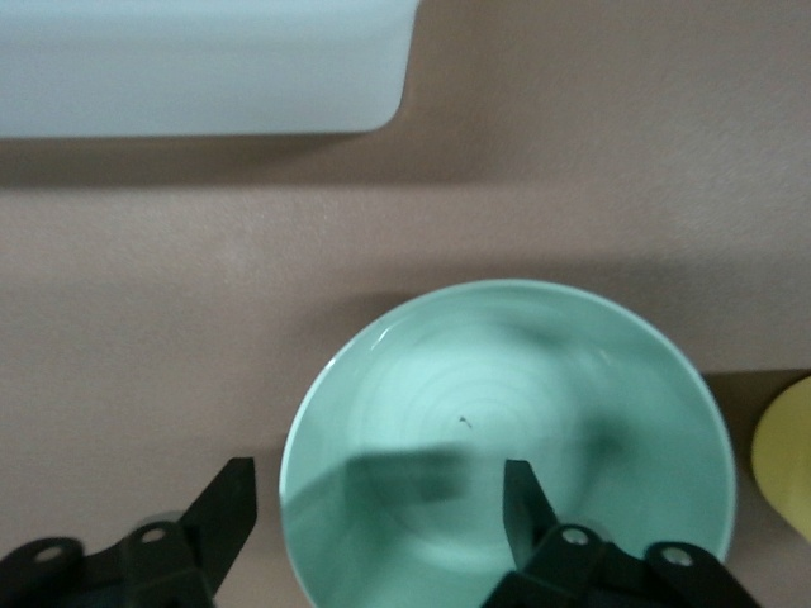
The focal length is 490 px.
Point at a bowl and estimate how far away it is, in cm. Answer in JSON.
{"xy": [507, 405], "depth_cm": 17.1}
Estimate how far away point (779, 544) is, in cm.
17.9
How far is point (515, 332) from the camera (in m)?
0.166
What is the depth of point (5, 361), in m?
0.171
